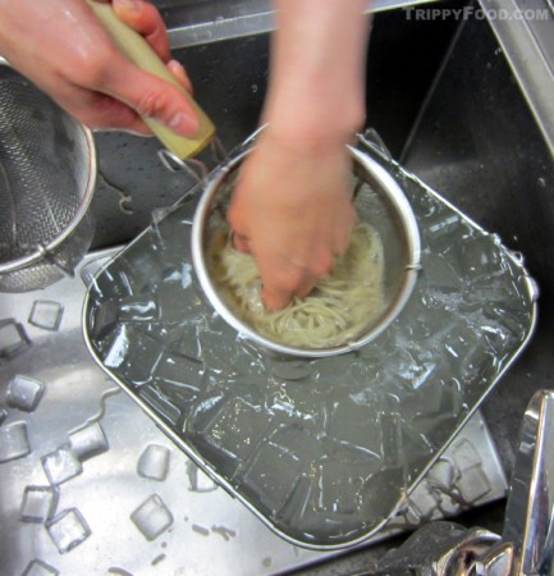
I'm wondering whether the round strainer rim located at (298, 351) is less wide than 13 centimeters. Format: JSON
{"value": false}
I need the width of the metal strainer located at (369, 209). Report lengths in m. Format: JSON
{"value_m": 0.182}
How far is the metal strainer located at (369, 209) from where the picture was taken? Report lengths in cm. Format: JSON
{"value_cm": 76.1}
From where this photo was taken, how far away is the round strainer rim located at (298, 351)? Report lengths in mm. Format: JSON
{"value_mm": 680}
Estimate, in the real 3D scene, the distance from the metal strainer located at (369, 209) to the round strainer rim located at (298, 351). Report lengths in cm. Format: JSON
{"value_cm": 15.4}
